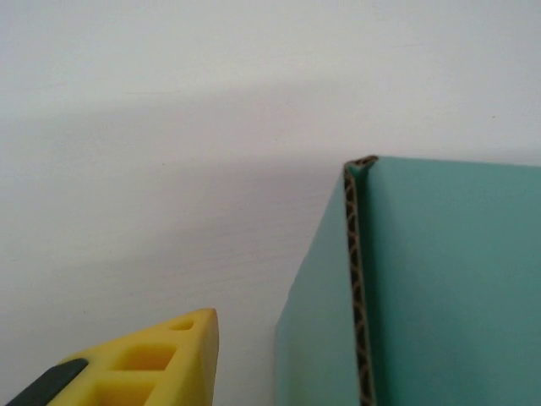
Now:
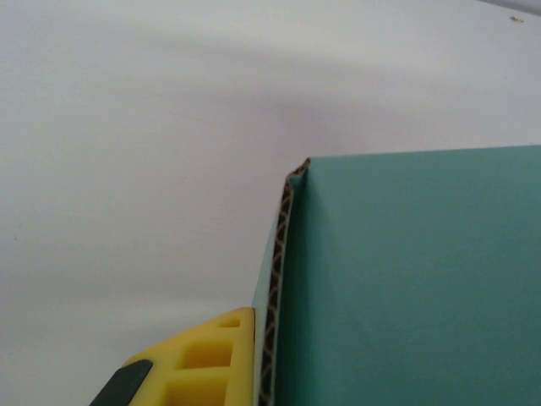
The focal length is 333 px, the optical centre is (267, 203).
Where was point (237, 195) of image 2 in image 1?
[248, 180]
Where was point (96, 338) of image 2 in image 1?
out of view
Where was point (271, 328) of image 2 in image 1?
on the gripper
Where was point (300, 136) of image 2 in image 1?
[311, 87]
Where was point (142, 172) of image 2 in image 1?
[111, 184]
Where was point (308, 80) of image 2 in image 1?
[301, 23]
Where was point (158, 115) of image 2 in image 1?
[119, 109]
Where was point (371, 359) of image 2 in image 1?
on the gripper
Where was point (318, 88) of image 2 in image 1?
[316, 28]
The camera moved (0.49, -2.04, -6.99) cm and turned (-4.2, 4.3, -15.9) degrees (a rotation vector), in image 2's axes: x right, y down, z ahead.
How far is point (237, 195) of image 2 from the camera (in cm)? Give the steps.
Same point in image 1: (248, 180)
Lens distortion: small
Corrected for the turn = (248, 180) rotated by (4.2, -4.3, 15.9) degrees = (233, 147)
Shift in y = 147 - 195 = -48 px
Pixels from centre = 147 - 203 = -56 px
Depth = (focal length * move down - pixels from centre * move ahead) / shift = (333 * (-2.04) - (-56) * (-6.99)) / (-48) = (-679.32 - 391.44) / (-48) = -1070.76 / (-48) = 22.3 cm
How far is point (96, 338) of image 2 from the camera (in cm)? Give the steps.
Same point in image 1: out of view, so can't triangulate
Estimated depth: about 17.6 cm
